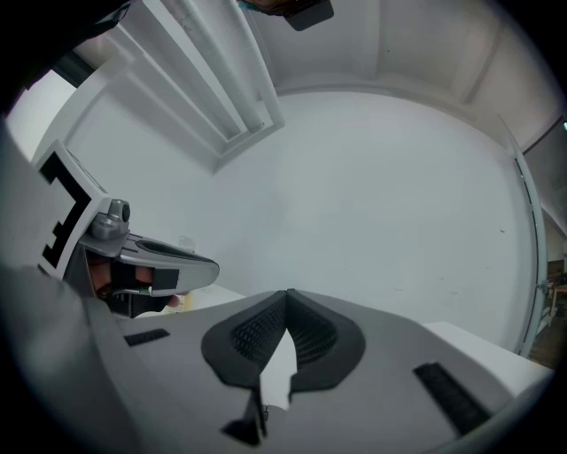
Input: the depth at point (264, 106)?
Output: 99.9 centimetres
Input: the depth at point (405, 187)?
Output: 55.7 centimetres
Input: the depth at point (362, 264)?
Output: 55.8 centimetres
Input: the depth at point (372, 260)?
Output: 54.8 centimetres
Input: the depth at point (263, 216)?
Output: 74.4 centimetres
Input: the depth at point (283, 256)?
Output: 66.8 centimetres
